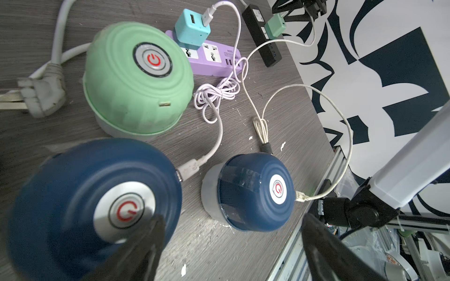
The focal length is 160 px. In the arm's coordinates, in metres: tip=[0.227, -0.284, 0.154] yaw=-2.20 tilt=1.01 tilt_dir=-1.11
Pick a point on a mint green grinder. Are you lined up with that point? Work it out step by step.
Mint green grinder: at (126, 97)
Going straight down, the gripper lands at: (163, 213)
Offset right in the image ≈ -0.066 m
Offset up in the image ≈ 0.077 m
Image right, in the arm's axes = (cos(yaw), sin(yaw)) = (cos(-2.20), sin(-2.20)) = (-0.589, -0.808)
Image up, in the arm's axes = (-sin(yaw), cos(yaw)) = (0.808, -0.589)
Move = offset right × image right + offset up × image up = -0.066 × (-0.589, -0.808) + 0.077 × (0.808, -0.589) = (0.101, 0.008) m
New position = tip + move = (0.227, -0.284) + (0.101, 0.008) = (0.328, -0.276) m
Length of the move = √(0.101² + 0.008²) = 0.101 m
Lined up (within 0.02 m)? 0.101 ≥ 0.02, so no
